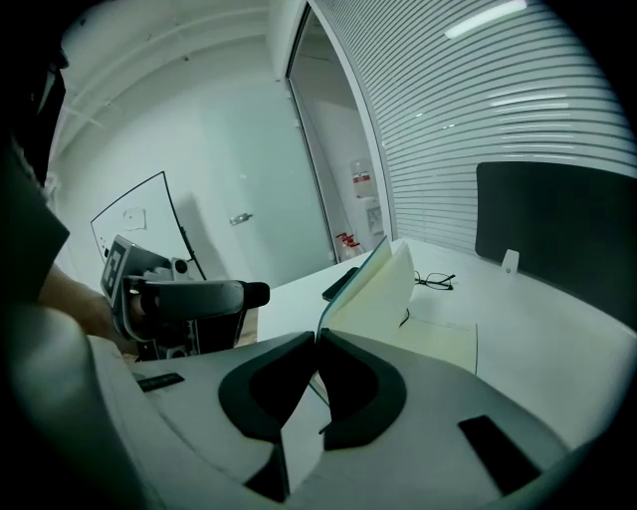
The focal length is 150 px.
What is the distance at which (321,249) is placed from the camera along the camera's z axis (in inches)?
62.59

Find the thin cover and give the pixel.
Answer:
(351, 279)

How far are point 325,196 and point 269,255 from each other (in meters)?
0.92

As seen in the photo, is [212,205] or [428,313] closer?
[428,313]

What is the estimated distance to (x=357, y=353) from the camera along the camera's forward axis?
0.07 meters

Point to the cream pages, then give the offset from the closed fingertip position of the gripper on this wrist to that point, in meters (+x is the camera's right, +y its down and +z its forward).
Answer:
(438,339), offset (0.189, 0.080, 0.069)

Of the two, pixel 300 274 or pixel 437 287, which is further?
pixel 300 274

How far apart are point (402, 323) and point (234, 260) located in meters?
1.72

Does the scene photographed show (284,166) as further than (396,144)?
Yes

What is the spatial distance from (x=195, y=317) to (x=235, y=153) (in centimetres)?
151.9

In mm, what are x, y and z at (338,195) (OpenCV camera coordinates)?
(233, -683, 1731)

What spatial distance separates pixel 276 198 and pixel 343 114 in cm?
145.9

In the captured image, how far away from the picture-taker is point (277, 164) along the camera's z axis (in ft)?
4.05

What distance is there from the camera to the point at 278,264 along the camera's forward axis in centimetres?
148.3

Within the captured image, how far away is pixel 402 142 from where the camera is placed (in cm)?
43.8

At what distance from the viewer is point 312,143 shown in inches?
52.83

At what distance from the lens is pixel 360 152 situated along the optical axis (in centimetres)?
168.2

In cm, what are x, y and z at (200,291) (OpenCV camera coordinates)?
(-8.7, 2.8, 9.1)

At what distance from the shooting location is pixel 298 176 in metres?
1.32
